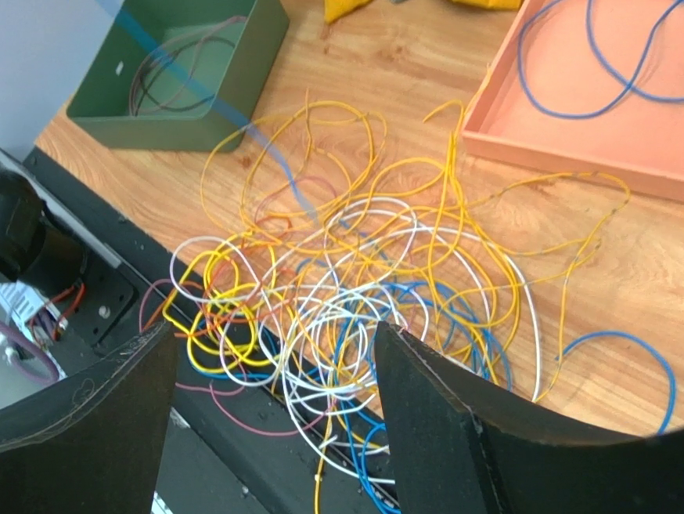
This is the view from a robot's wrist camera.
### Looking at the orange tray @ x=679, y=147, would the green tray @ x=178, y=126 have to come closer to the camera or go farther from it to end up there?
(A) farther
(B) closer
(B) closer

### Should the green tray @ x=178, y=126 go left or right if it is to be horizontally centred in this photo?
(A) left
(B) right
(B) right

### So in this shot, is the green tray @ x=178, y=126 right or left of the orange tray @ x=679, y=147?
(A) left
(B) right
(A) left

